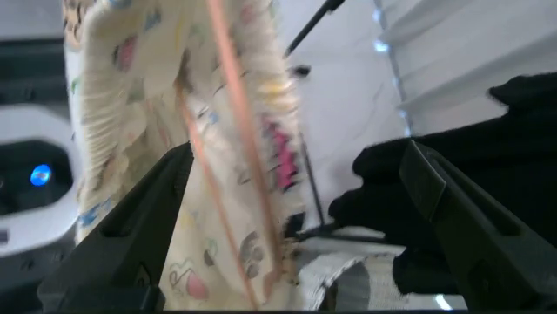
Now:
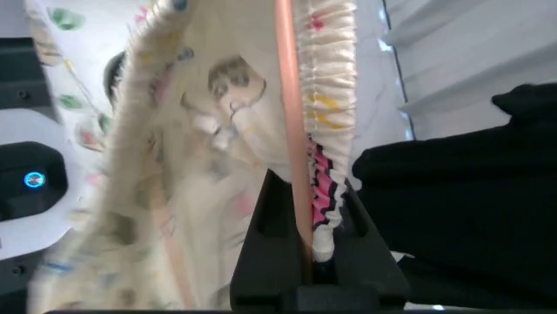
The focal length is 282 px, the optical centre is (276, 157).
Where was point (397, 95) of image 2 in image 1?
[394, 94]
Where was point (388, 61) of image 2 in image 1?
[384, 60]
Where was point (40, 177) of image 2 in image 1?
[46, 171]
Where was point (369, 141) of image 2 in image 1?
[368, 140]
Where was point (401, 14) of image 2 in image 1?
[395, 14]
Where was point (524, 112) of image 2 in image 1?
[519, 103]
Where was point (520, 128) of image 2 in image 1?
[516, 118]
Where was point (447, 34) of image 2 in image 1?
[441, 32]
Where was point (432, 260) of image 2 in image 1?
[434, 251]
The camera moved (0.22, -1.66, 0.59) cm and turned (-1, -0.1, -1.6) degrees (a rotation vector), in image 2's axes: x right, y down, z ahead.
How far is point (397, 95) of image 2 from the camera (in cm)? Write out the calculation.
Same point in image 1: (394, 94)
Lens distortion: small
Corrected for the turn = (394, 94) rotated by (1, 0.1, 1.6) degrees = (397, 92)
Parallax in y = 92 - 95 = -3 px, too small to triangulate
Estimated depth ≈ 154.0 cm
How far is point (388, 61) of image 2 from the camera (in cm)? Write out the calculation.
Same point in image 1: (384, 60)
Lens distortion: small
Corrected for the turn = (384, 60) rotated by (1, 0.1, 1.6) degrees = (388, 57)
Parallax in y = 57 - 61 = -4 px, too small to triangulate
Estimated depth ≈ 155.3 cm
